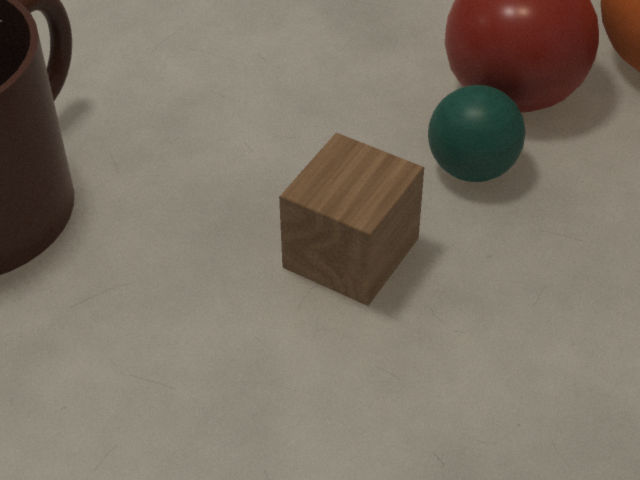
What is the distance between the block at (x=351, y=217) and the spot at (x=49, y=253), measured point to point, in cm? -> About 13.7 centimeters.
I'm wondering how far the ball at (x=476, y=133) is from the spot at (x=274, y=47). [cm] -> About 14.4 centimeters.
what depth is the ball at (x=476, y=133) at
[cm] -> About 49.1 centimeters.
